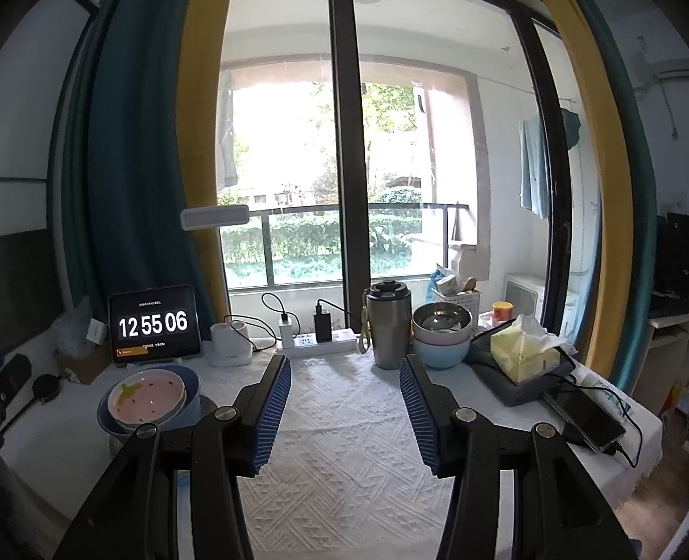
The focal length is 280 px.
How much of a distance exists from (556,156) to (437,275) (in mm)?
762

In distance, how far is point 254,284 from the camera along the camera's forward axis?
7.210 feet

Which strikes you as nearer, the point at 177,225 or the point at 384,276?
the point at 177,225

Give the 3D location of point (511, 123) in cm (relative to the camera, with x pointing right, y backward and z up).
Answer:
(154.3, -194.0, 145.8)

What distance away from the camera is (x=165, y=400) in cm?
29.6

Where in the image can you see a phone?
(584, 416)

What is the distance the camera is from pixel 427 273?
2357 mm

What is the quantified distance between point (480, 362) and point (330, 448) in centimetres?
32.4

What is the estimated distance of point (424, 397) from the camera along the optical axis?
0.290ft

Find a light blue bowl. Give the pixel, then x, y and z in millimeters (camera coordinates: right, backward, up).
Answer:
[441,353], at (177, -476, -132)

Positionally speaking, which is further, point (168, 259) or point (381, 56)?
point (381, 56)

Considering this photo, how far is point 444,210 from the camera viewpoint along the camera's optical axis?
2.243 metres

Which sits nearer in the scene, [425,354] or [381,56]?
[425,354]

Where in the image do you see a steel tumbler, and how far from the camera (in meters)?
[389, 326], 0.511 meters

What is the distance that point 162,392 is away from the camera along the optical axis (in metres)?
0.310

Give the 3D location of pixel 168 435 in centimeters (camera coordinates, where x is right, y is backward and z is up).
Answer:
(-5.8, -6.7, -5.0)

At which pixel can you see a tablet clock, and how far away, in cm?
(155, 323), 55.5 cm

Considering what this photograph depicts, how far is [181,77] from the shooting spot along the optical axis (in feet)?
1.479

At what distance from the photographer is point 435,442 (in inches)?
2.78

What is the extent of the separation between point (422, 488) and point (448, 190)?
227.6cm

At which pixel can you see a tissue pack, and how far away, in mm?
(522,353), 385 mm

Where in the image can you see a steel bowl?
(440, 318)

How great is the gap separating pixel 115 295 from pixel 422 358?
2.406 ft
